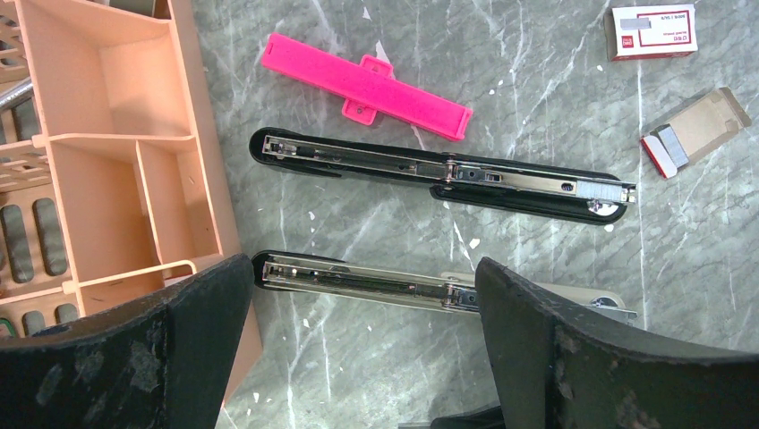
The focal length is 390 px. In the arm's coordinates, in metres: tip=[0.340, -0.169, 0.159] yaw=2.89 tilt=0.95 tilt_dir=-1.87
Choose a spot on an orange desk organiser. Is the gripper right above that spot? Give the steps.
Orange desk organiser: at (124, 154)
Spot straight below the gripper: (359, 251)
Error right in the image ≈ -0.155 m
Error up in the image ≈ 0.063 m
Image right, in the arm's axes = (cos(yaw), sin(yaw)) = (cos(2.89), sin(2.89)) = (-0.969, 0.249)
Image up, in the arm's axes = (-sin(yaw), cos(yaw)) = (-0.249, -0.969)
Move = error right × image right + error up × image up = -0.155 × (-0.969, 0.249) + 0.063 × (-0.249, -0.969) = (0.135, -0.100) m
New position = tip + move = (0.340, -0.169) + (0.135, -0.100) = (0.475, -0.269) m
Distance to move = √(0.135² + (-0.100)²) = 0.168 m
Lined up (within 0.02 m)? 0.168 ≥ 0.02, so no
